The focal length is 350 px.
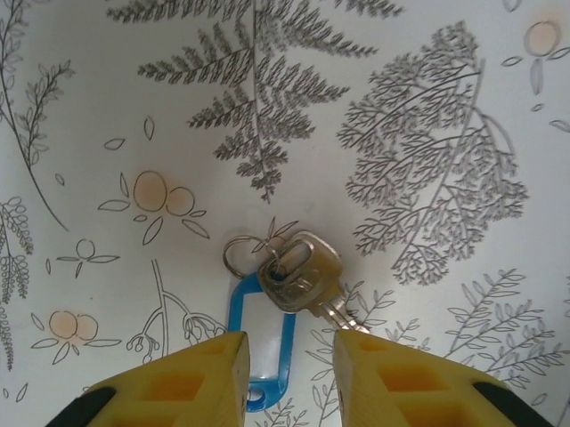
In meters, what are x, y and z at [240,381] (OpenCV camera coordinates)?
(-0.011, 0.039, 0.081)

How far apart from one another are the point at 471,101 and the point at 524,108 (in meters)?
0.015

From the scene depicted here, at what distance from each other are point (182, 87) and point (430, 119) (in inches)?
2.92

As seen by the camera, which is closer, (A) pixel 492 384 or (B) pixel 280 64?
(A) pixel 492 384

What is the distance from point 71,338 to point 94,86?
0.282 ft

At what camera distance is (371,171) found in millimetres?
105

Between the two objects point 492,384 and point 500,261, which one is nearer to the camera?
point 492,384

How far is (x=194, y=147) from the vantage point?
10.7cm

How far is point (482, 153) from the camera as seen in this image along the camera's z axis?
0.334 feet

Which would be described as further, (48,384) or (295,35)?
(48,384)

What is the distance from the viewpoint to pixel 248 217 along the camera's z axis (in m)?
0.109

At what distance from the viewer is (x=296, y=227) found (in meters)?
0.109

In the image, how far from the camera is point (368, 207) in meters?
0.107

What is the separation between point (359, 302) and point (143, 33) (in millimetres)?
106

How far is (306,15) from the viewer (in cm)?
9.8

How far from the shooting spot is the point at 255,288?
112 mm

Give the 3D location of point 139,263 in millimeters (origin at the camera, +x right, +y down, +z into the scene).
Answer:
(-49, 17, 114)

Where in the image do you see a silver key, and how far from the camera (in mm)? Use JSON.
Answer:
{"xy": [304, 277], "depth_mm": 110}
